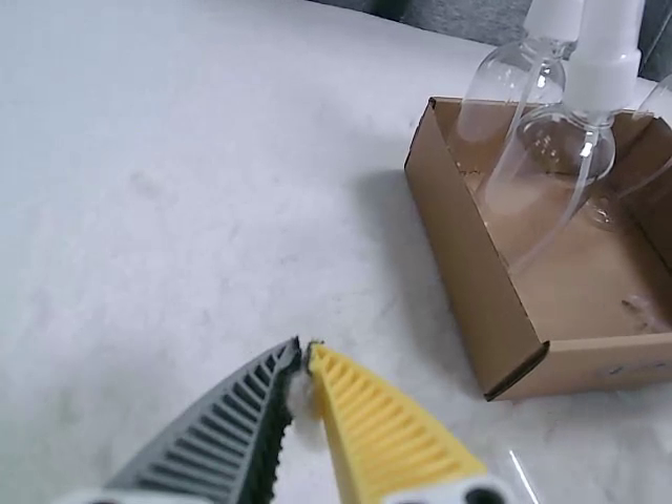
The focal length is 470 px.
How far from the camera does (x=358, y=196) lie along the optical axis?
285mm

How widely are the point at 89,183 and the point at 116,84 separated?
0.293 feet

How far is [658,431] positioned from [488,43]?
341mm

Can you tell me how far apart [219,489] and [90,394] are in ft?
0.442

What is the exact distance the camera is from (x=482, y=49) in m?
0.427

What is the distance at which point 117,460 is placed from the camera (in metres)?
0.177

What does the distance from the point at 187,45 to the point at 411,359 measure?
27.7 centimetres

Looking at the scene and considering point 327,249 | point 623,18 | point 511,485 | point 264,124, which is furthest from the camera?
point 264,124

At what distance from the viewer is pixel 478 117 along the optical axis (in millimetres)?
241

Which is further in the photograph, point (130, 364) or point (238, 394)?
point (130, 364)

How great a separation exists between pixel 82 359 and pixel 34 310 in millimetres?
33

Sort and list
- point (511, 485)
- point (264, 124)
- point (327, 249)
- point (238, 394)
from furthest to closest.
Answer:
point (264, 124), point (327, 249), point (511, 485), point (238, 394)

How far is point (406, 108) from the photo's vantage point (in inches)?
13.83

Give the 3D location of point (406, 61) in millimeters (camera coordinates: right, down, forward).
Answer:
(57, -158, 391)

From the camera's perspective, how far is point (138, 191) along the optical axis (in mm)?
256

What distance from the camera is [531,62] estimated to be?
21.6 centimetres

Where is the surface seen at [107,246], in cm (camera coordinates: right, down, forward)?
(-11.2, -0.3, 23.1)

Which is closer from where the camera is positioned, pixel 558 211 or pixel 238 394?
pixel 238 394

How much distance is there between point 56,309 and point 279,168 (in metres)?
0.141

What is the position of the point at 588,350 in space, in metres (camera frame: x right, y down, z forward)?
(0.095, 0.037, 0.180)

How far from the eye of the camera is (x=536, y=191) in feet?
0.672

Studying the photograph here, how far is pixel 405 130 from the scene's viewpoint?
0.335 metres

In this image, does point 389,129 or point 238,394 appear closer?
point 238,394
